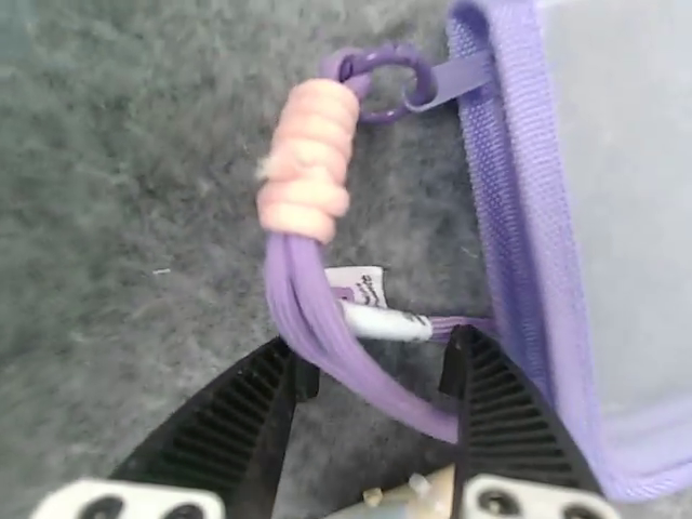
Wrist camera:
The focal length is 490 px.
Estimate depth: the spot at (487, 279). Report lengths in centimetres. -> 14.7 cm.
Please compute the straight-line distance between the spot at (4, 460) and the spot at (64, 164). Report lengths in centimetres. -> 7.8 cm.
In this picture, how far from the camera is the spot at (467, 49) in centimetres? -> 12.7 cm.
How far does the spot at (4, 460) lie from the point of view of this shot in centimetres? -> 12.5 cm.
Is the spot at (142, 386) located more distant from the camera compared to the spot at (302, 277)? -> Yes.
